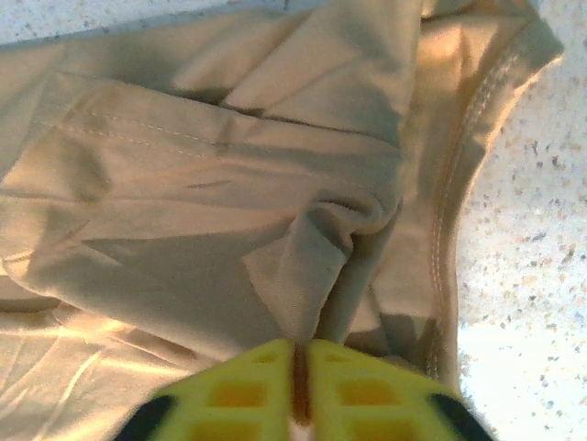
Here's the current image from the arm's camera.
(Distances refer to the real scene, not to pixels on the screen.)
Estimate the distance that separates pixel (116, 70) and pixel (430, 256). 148 mm.
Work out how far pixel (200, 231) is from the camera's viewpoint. 149 mm.
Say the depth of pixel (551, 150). 123 mm.
